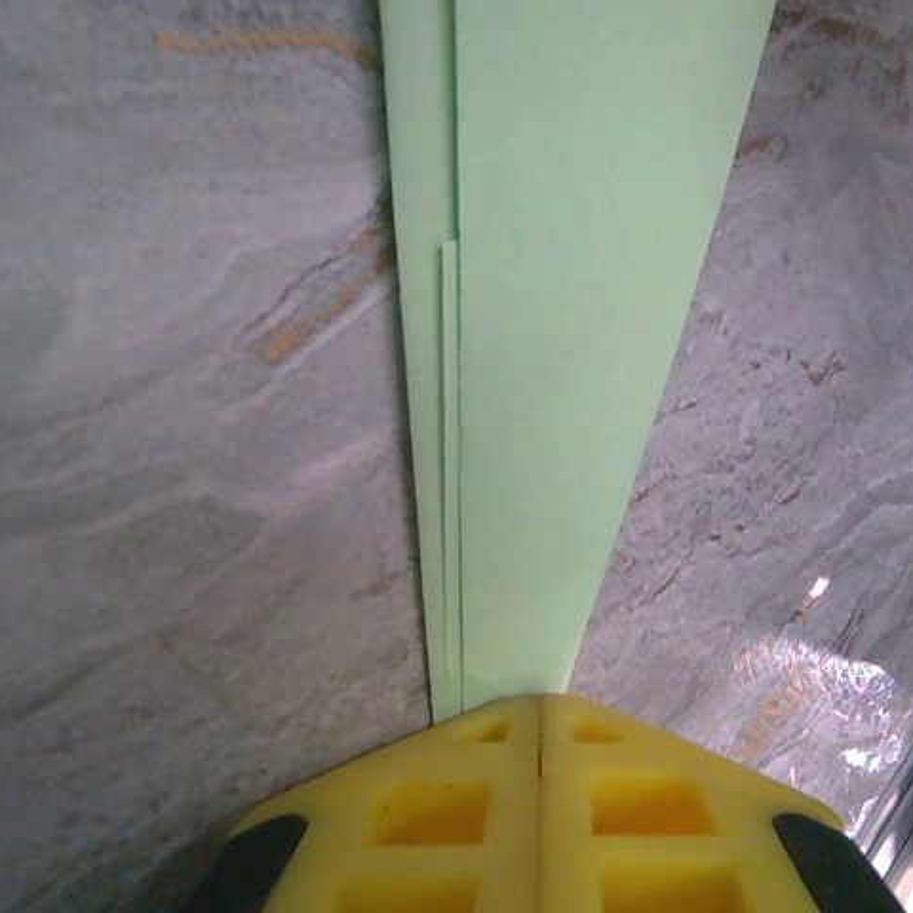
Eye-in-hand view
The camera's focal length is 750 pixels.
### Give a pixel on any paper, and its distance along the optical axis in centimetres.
[569, 284], 7.8 centimeters

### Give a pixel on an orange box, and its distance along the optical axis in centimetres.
not in frame

